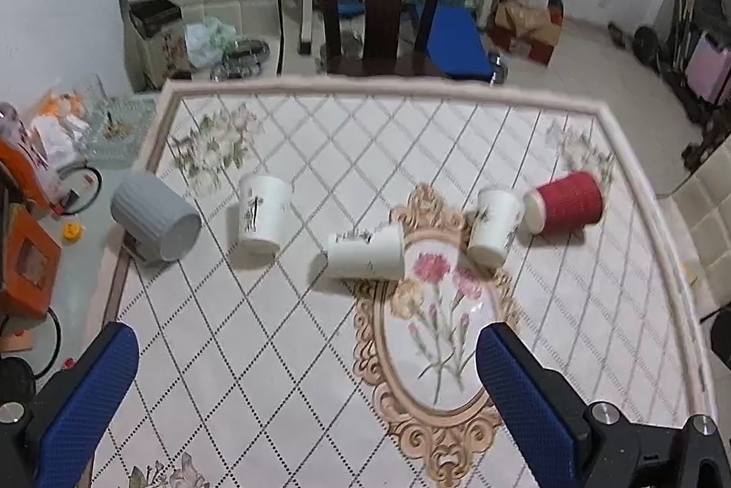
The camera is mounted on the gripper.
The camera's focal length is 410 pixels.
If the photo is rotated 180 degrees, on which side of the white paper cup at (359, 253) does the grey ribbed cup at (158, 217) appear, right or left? Right.
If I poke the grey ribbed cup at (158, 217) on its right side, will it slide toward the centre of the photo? No.
